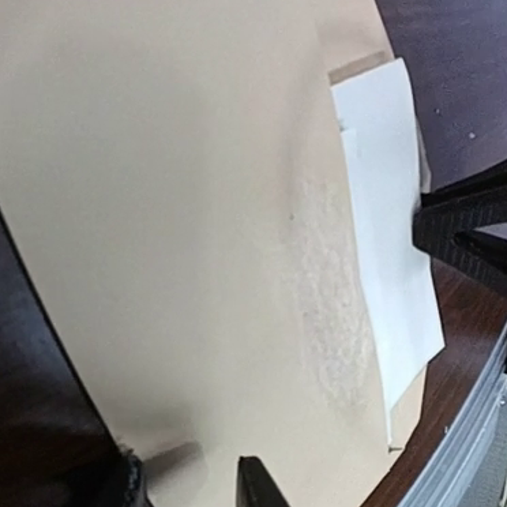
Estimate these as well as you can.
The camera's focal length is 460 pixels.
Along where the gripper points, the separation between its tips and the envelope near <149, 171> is 2.4 cm.
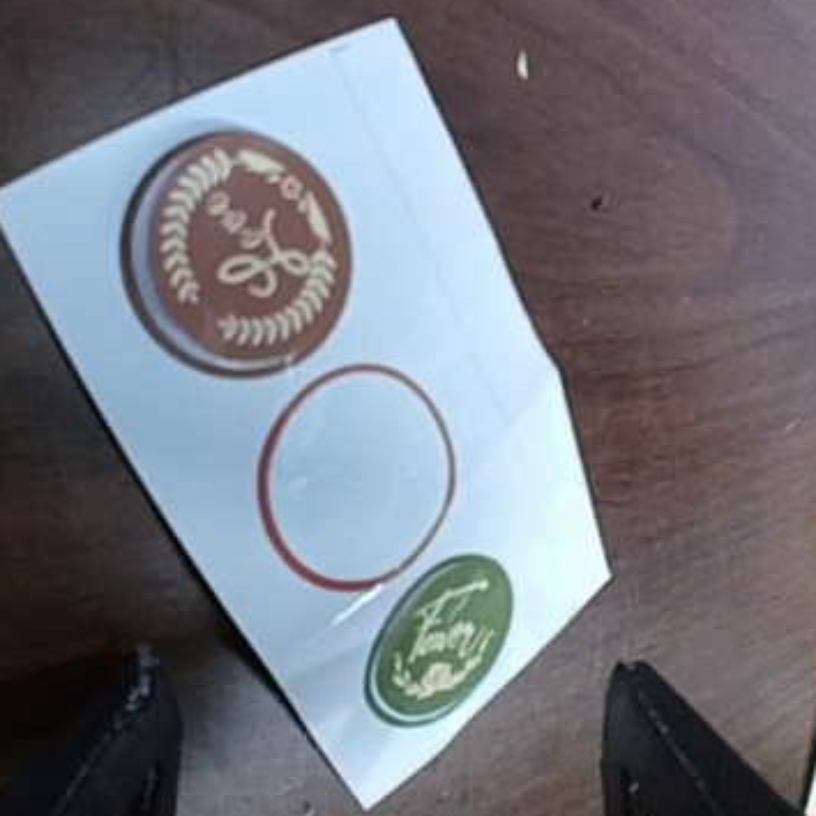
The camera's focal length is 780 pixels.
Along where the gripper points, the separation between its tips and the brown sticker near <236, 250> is 3.1 cm.
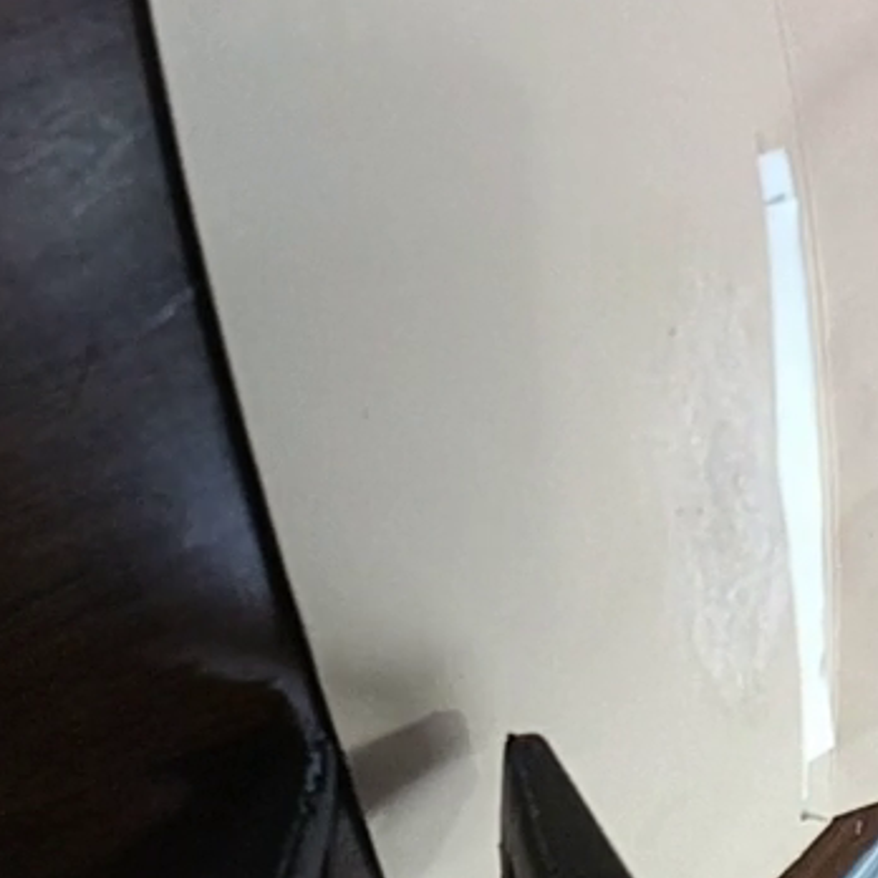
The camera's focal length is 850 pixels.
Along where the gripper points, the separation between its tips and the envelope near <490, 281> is 3.3 cm.
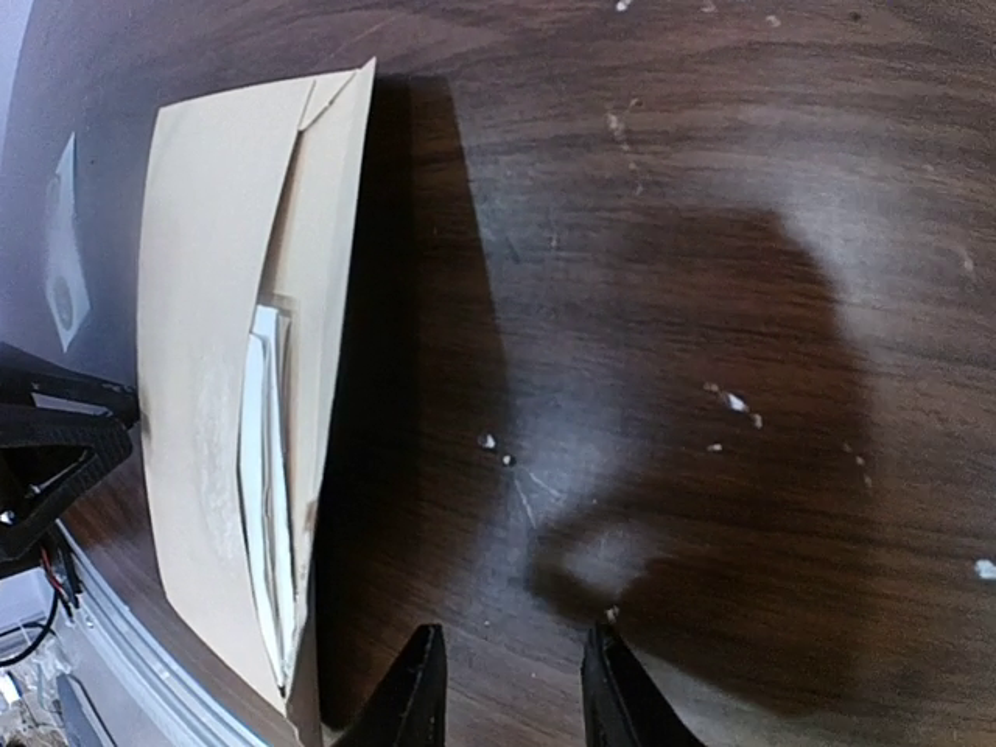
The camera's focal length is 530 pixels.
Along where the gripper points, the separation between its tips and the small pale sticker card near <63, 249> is 16.7 cm.
